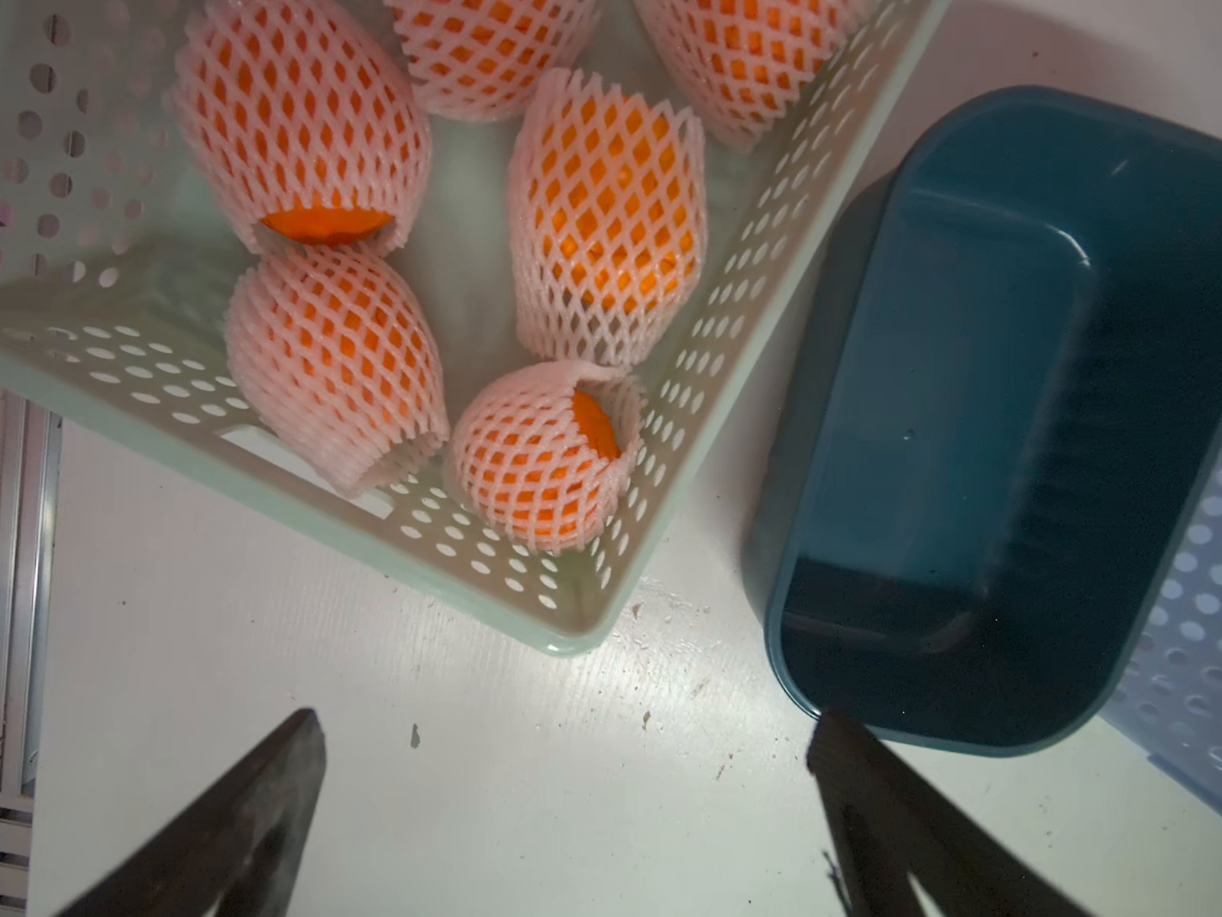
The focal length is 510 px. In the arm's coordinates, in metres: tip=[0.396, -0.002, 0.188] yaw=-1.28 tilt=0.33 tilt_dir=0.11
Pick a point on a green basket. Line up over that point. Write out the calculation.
Green basket: pixel (83, 259)
Spot straight below the gripper: (550, 547)
Offset right in the picture ≈ -0.181 m
Offset up in the picture ≈ 0.104 m
Picture right, in the arm's axes = (cos(yaw), sin(yaw)) = (cos(-1.28), sin(-1.28)) = (0.287, -0.958)
Picture up, in the arm's axes = (-sin(yaw), cos(yaw)) = (0.958, 0.287)
Move = offset right × picture right + offset up × picture up = -0.181 × (0.287, -0.958) + 0.104 × (0.958, 0.287) = (0.048, 0.203) m
Target = tip + move = (0.396, -0.002) + (0.048, 0.203) = (0.444, 0.201) m
Distance to move = √(0.048² + 0.203²) = 0.209 m
Lined up before the move (within 0.02 m)? 0.209 ≥ 0.02, so no
